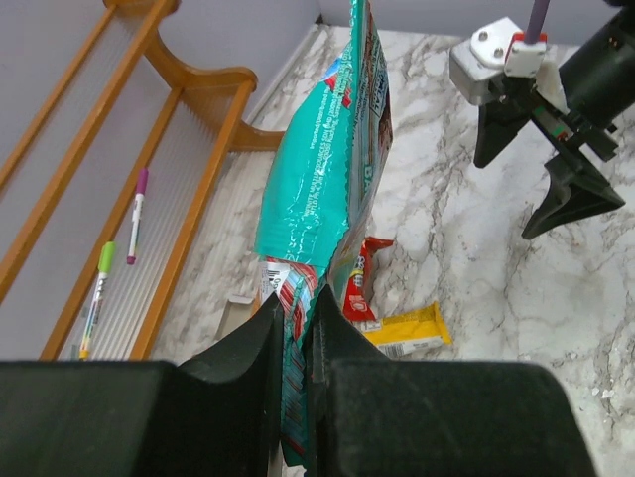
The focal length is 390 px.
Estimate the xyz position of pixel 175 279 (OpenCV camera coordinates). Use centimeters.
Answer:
(-16.2, 4.0, 43.1)

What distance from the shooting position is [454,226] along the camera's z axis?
528 millimetres

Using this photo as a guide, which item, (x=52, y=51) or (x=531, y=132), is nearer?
(x=52, y=51)

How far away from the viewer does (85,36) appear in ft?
1.610

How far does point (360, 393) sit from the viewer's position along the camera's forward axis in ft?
0.104

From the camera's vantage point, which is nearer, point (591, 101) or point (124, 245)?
point (591, 101)

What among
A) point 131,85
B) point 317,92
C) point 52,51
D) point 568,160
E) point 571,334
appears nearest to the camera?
point 317,92

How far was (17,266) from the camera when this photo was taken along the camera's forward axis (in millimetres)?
318

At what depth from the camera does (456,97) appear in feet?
2.049

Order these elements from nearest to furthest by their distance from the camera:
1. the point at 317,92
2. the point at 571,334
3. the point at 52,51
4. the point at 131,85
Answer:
the point at 317,92 → the point at 571,334 → the point at 52,51 → the point at 131,85

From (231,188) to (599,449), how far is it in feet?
1.995

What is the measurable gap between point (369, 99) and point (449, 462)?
0.362ft

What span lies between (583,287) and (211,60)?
2.129 feet

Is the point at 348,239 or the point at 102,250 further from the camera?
the point at 102,250

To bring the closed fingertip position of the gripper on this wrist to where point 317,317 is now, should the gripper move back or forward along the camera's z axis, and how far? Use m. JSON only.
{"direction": "back", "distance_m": 0.044}

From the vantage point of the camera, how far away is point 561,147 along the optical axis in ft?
0.851

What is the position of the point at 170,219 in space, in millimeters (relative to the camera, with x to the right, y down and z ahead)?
(-191, -31, 490)

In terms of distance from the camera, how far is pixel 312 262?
0.110m

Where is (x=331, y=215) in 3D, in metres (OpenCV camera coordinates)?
(0.003, -0.008, 0.111)

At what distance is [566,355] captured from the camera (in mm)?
422

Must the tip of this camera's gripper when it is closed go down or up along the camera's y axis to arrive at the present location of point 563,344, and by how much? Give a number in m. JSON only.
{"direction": "down", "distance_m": 0.093}

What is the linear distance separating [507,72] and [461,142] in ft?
1.196

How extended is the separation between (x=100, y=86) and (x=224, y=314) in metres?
0.334

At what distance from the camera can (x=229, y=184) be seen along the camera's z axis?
0.691 metres

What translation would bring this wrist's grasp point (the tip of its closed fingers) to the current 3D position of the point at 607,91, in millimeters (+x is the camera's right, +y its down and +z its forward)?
(207, -124, 119)

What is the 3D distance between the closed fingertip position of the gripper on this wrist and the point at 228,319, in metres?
0.437

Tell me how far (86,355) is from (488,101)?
45.4 cm
